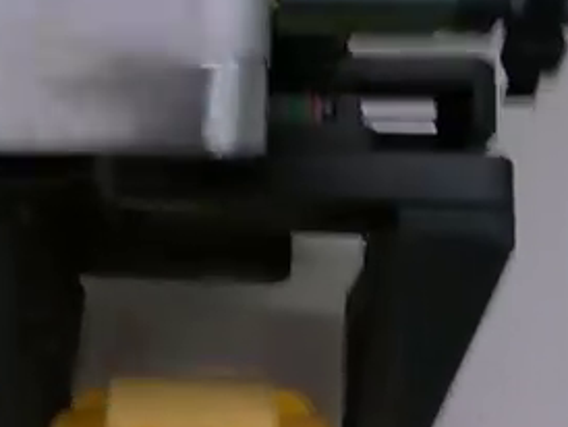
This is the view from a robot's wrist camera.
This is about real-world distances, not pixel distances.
Q: What distance is there between the point at (42, 233) and the point at (396, 309)?
A: 0.070 metres
Q: How far into the scene is the point at (202, 274), counting from the camera?
A: 0.179 metres
Q: From the point at (23, 71), how far is the point at (550, 301)?
A: 0.169 metres
